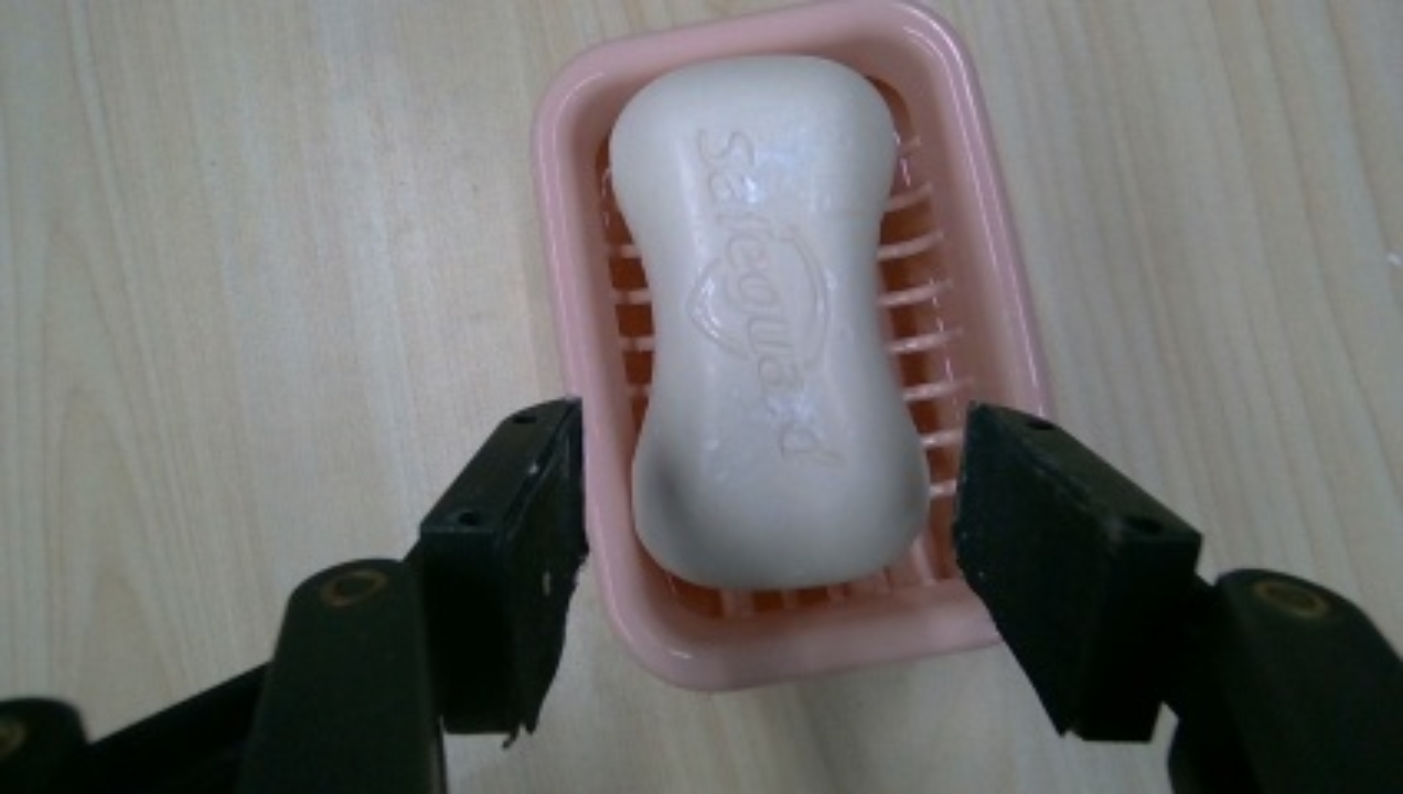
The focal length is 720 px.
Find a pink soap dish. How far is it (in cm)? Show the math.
Location: (719, 640)
Edges: (567, 379), (1028, 305)
Span in the image = √((1028 - 567)² + (379 - 305)²) = 467 px
Real span ≈ 8.7 cm
Distance from the camera = focal length · real span / span in the image = 720 · 8.7 / 467 = 13.4 cm
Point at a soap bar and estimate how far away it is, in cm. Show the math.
Location: (782, 478)
Edges: (752, 57), (787, 585)
Span in the image = √((787 - 752)² + (585 - 57)²) = 529 px
Real span ≈ 9.0 cm
Distance from the camera = focal length · real span / span in the image = 720 · 9.0 / 529 = 12.2 cm
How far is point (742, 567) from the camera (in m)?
0.120
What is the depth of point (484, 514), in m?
0.069
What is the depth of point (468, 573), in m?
0.067
